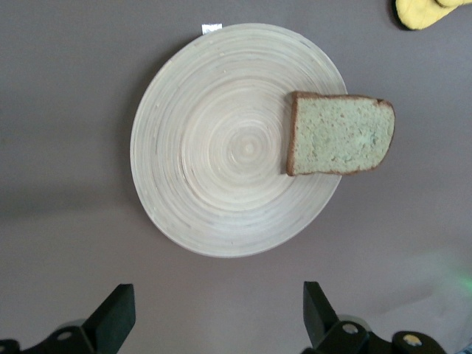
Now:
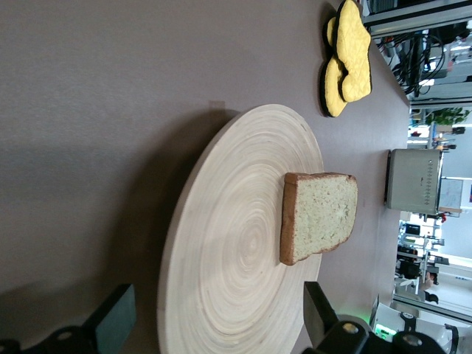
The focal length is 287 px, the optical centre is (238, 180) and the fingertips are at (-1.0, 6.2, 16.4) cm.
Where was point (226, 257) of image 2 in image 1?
[213, 151]
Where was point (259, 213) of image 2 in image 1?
[257, 124]
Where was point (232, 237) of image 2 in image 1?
[221, 137]
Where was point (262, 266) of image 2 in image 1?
[261, 170]
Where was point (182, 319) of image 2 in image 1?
[157, 175]
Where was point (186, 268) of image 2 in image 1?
[161, 144]
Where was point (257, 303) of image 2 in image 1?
[251, 196]
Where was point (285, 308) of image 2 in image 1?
[286, 211]
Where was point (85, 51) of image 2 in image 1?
out of view
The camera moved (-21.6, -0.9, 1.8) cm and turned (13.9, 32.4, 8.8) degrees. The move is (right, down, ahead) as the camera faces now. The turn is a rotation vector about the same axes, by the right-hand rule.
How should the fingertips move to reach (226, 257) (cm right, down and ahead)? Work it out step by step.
Match in image 1: (213, 151)
Lens distortion: small
Without the rotation = (213, 151) rotated by (-13.9, -32.4, -8.8) degrees = (18, 245)
Parallax in x = 18 - 226 = -208 px
Pixels from centre = 18 - 238 = -220 px
Depth = (focal length · move right - pixels from centre · move ahead) / parallax = (287 · (-21.6) - (-220) · 1.8) / (-208) = (-6199.2 - (-396)) / (-208) = -5803.2 / (-208) = 27.9 cm
Right of the camera = (x - centre x) · depth / focal length = (226 - 238) · 27.9 / 287 = -1.2 cm
Down from the camera = (y - centre y) · depth / focal length = (257 - 180) · 27.9 / 287 = 7.5 cm
From the fingertips = (right, down, depth) - fingertips = (-1.2, 7.5, 27.9) - (-1.0, 6.2, 16.4) = (-0.2, 1.3, 11.5) cm
Would closing now pinch that exact spot? no
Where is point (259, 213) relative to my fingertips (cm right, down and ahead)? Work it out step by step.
Match in image 1: (257, 124)
Lens distortion: small
Without the rotation = (257, 124) rotated by (-13.9, -32.4, -8.8) degrees = (78, 205)
Parallax in x = 78 - 259 = -181 px
Pixels from centre = 78 - 238 = -160 px
Depth = (focal length · move right - pixels from centre · move ahead) / parallax = (287 · (-21.6) - (-160) · 1.8) / (-181) = (-6199.2 - (-288)) / (-181) = -5911.2 / (-181) = 32.7 cm
Right of the camera = (x - centre x) · depth / focal length = (259 - 238) · 32.7 / 287 = 2.4 cm
Down from the camera = (y - centre y) · depth / focal length = (213 - 180) · 32.7 / 287 = 3.8 cm
From the fingertips = (right, down, depth) - fingertips = (2.4, 3.8, 32.7) - (-1.0, 6.2, 16.4) = (3.4, -2.4, 16.3) cm
Would closing now pinch that exact spot? no
